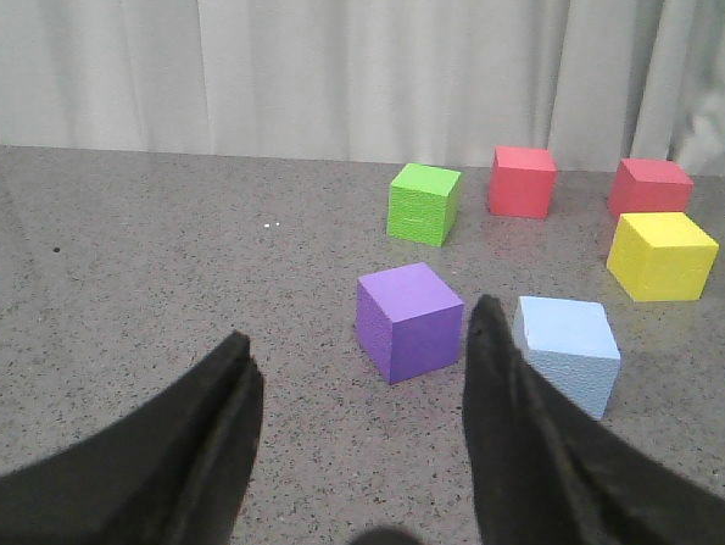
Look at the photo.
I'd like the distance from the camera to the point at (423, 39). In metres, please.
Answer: Approx. 0.711 m.
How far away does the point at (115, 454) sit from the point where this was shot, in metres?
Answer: Approx. 0.073 m.
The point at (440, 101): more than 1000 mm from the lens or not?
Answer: No.
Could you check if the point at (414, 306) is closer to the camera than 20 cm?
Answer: No.
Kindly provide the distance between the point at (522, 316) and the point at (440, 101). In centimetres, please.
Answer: Approx. 40.6 cm.
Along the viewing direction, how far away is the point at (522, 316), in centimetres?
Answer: Approx. 42.9 cm.
